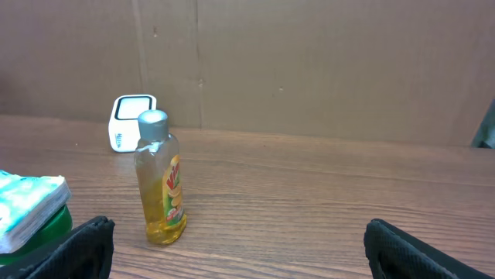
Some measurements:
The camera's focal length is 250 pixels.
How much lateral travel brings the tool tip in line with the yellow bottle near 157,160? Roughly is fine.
0.10 m to the left

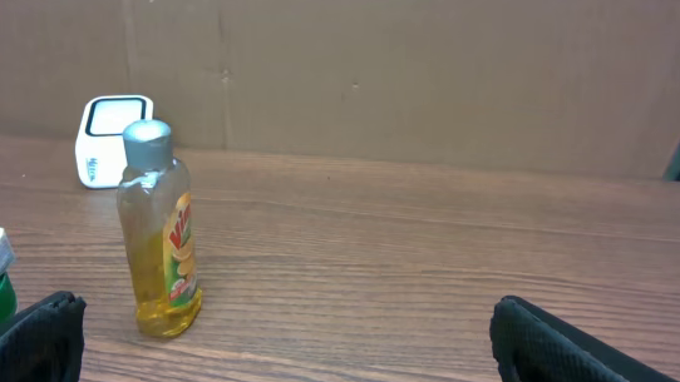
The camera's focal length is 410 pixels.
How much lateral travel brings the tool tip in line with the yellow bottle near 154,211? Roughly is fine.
0.10 m to the left

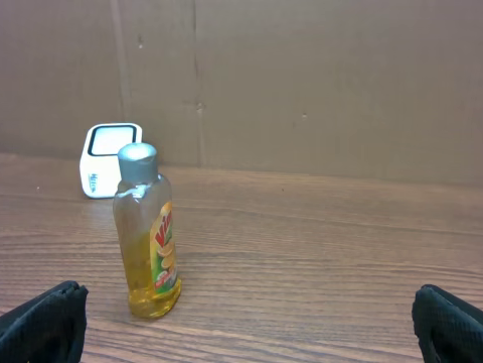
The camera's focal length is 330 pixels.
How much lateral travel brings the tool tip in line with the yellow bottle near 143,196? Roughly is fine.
0.10 m to the left

